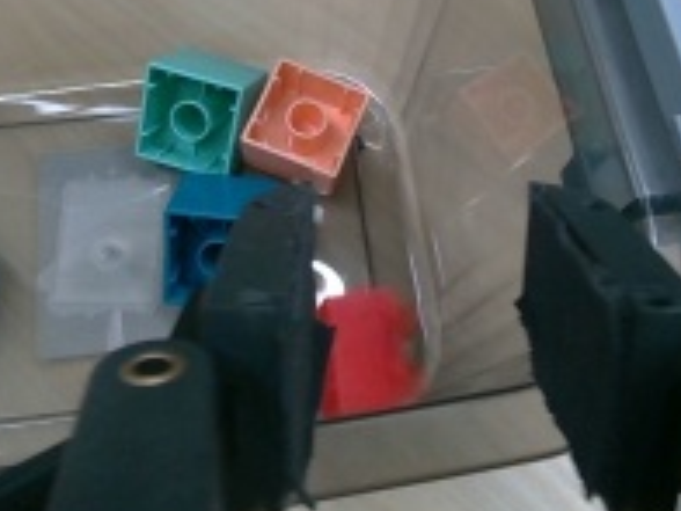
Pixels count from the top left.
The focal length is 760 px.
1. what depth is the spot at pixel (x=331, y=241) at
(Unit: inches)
9.9 in
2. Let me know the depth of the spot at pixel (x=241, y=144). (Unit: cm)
23.8 cm
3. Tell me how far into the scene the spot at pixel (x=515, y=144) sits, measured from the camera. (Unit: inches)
6.9 in
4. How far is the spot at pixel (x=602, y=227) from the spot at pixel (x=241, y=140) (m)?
0.164 m
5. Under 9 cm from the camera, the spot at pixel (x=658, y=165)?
Nope
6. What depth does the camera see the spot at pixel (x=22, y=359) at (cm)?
23.4 cm
